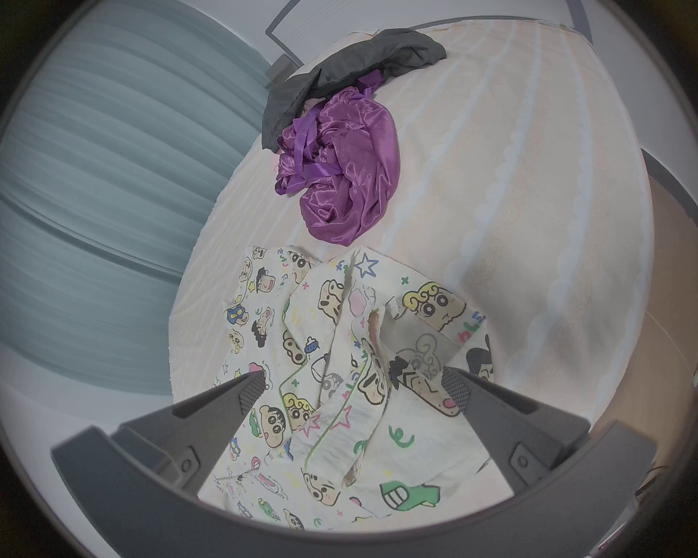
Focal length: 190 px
What's the distance from my viewpoint to the spot at column 486, row 184? A rough figure will do. 14 cm
Depth reading at the spot at column 208, row 190? A rough figure will do. 105 cm
Using depth, how far is the spot at column 370, row 449 from the spot at column 344, row 347? A rough figure will do. 9 cm
Check the photo: how much farther is the spot at column 344, row 347 than the spot at column 370, row 449? A rough figure will do. 7 cm
